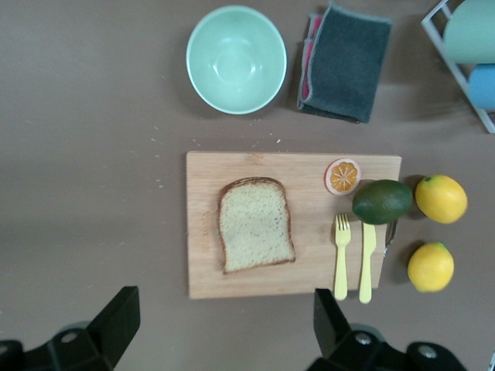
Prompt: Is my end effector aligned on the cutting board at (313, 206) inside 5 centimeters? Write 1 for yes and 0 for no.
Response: 0

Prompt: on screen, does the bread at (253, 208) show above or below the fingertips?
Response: In the shot, the bread at (253, 208) is above the fingertips.

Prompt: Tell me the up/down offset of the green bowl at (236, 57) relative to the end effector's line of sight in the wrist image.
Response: That's 20.2 centimeters up, gripper frame.

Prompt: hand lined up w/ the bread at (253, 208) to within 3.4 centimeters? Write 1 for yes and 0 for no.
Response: 1

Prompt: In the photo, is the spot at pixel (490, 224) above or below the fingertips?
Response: The spot at pixel (490, 224) appears above the fingertips in the photo.

